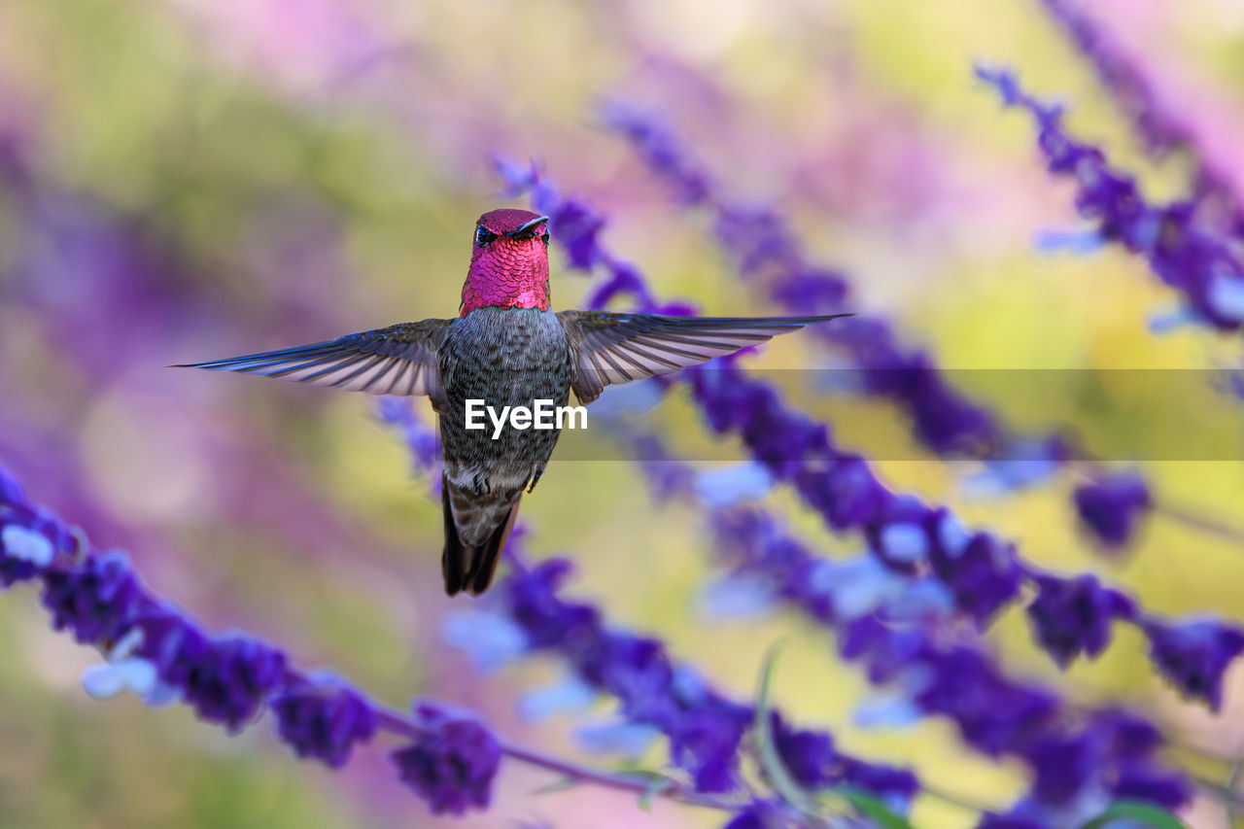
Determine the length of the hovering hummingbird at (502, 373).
I'd guess 4.3 inches.
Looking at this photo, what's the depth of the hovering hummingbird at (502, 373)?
About 11.7 inches.
